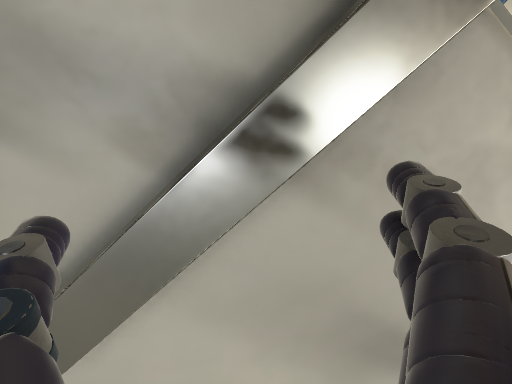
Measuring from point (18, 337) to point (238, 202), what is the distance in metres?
0.142

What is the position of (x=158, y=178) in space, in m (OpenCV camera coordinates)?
(-0.067, -0.009, 0.206)

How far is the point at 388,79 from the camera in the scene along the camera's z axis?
17.5 cm

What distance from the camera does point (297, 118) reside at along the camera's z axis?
180mm

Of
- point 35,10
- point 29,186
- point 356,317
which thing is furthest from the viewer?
point 356,317

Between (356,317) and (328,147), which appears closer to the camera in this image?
(328,147)

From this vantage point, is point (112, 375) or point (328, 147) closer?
point (328, 147)

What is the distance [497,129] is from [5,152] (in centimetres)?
33.1

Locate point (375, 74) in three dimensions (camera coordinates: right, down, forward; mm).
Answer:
(69, -68, 174)

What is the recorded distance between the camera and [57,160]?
0.638 feet

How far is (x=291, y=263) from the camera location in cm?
24.5

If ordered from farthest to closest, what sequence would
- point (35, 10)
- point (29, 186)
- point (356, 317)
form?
point (356, 317)
point (29, 186)
point (35, 10)

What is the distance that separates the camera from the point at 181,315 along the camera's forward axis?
0.257 meters

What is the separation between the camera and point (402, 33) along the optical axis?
0.545 ft

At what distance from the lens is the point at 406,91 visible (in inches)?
7.76

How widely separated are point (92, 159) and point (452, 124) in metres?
0.245

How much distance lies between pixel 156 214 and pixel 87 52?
0.102 meters

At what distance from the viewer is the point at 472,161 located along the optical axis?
0.222 meters

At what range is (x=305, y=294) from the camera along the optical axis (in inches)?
10.22

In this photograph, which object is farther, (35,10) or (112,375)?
(112,375)

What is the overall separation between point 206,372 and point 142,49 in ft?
0.919

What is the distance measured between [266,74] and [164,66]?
61mm

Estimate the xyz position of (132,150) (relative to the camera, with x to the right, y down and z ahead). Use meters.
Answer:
(-0.081, -0.027, 0.196)
